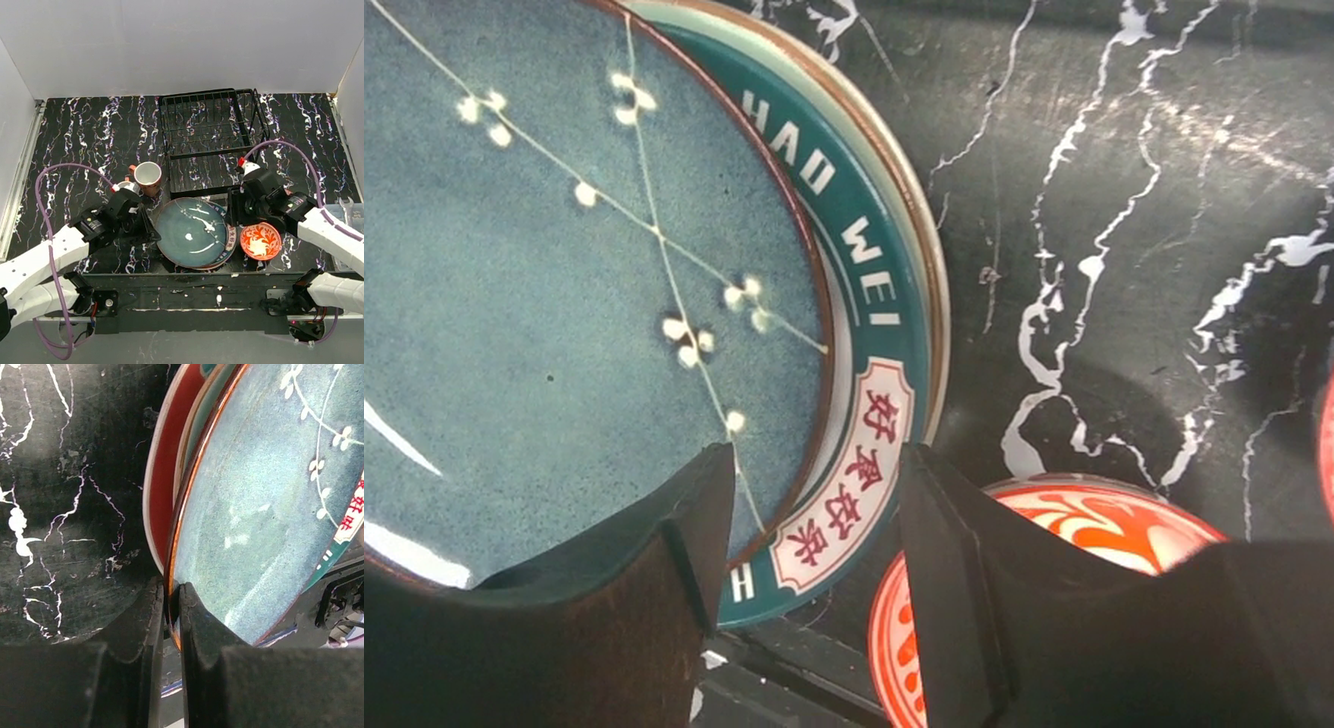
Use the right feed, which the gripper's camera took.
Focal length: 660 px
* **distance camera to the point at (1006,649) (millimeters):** 65
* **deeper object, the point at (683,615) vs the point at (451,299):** point at (451,299)
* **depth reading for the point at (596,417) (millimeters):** 219
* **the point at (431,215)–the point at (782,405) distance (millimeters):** 128
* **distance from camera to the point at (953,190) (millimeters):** 217
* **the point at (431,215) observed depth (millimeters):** 204
